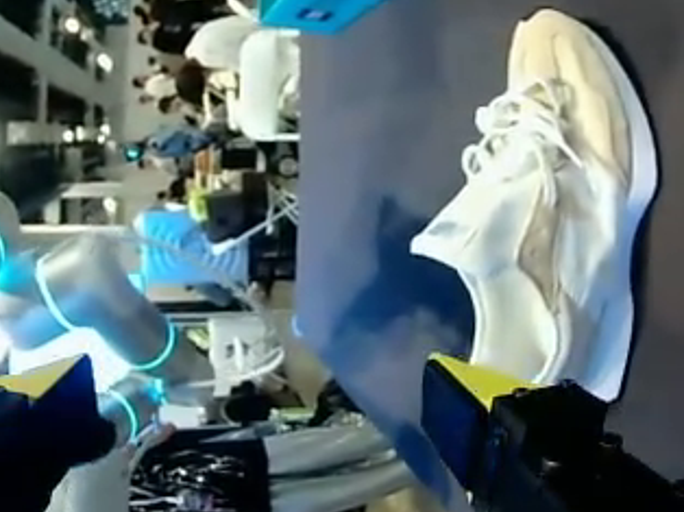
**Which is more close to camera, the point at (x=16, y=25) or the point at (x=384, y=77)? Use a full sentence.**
Between the point at (x=16, y=25) and the point at (x=384, y=77), the one closer to the camera is the point at (x=384, y=77).

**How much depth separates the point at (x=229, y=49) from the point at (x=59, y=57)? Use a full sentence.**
Relative to the camera, the point at (x=59, y=57) is deeper than the point at (x=229, y=49) by 397.2 centimeters.

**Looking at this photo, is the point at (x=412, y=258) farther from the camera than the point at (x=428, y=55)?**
Yes

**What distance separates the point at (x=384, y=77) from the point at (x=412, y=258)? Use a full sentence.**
Between the point at (x=384, y=77) and the point at (x=412, y=258), the distance is 25.6 centimeters.

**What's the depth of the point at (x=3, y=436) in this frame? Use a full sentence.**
From where the picture was taken, the point at (x=3, y=436) is about 6.2 centimeters away.

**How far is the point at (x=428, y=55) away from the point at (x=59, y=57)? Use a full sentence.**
The direct distance between the point at (x=428, y=55) and the point at (x=59, y=57) works out to 778.1 centimeters.

